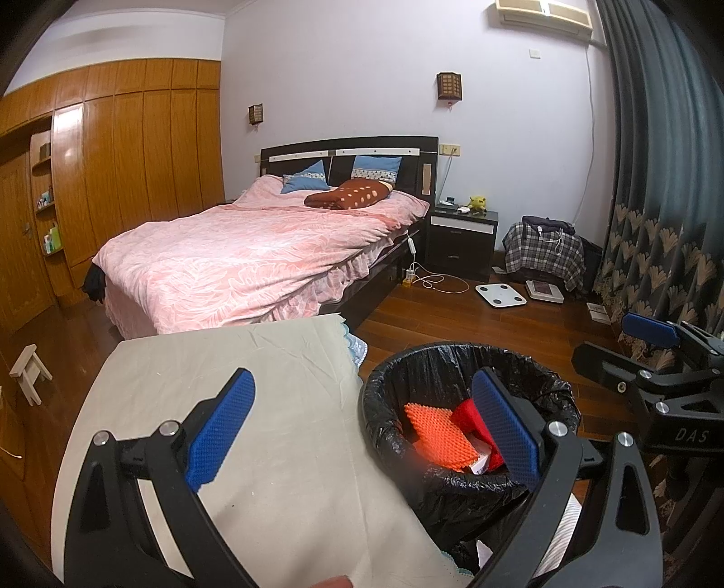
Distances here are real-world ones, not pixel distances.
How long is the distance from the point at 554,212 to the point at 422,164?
3.713 feet

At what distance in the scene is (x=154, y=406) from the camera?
34.7cm

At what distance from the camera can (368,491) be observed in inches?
10.45

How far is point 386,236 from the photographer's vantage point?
155.1cm

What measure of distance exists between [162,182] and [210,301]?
292.0 centimetres

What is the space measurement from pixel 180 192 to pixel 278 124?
1.47 metres

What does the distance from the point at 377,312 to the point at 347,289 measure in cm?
35.9

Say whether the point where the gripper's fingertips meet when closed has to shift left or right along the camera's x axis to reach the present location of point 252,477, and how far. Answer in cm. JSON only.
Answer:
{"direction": "left", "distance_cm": 14.0}

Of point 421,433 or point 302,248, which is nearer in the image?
point 421,433

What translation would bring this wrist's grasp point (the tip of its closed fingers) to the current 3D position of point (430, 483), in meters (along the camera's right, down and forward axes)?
(0.071, 0.164, 0.111)

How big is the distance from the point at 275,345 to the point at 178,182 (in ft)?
10.93

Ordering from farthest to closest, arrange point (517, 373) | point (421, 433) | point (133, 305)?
1. point (133, 305)
2. point (517, 373)
3. point (421, 433)

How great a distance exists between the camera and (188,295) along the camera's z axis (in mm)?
688

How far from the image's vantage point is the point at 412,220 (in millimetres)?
1861

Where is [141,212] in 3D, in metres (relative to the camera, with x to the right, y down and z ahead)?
(-2.519, -0.955, 2.287)

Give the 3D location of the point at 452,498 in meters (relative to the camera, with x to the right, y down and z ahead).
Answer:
(0.094, 0.215, 0.229)

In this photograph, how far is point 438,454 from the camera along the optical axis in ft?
1.18

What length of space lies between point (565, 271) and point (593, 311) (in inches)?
14.40

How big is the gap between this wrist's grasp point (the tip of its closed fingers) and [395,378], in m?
0.34

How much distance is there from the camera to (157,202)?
96.20 inches

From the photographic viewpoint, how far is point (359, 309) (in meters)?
1.39

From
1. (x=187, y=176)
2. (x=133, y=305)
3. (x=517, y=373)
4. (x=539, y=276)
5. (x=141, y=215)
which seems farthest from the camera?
(x=187, y=176)

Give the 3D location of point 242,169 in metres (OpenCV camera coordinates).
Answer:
(-1.532, -1.603, 3.002)

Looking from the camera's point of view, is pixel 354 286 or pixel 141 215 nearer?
pixel 354 286

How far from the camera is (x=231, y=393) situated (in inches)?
3.80

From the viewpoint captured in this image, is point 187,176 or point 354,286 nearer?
point 354,286

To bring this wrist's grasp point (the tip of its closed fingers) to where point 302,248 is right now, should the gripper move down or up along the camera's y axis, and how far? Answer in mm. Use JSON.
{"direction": "up", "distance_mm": 219}
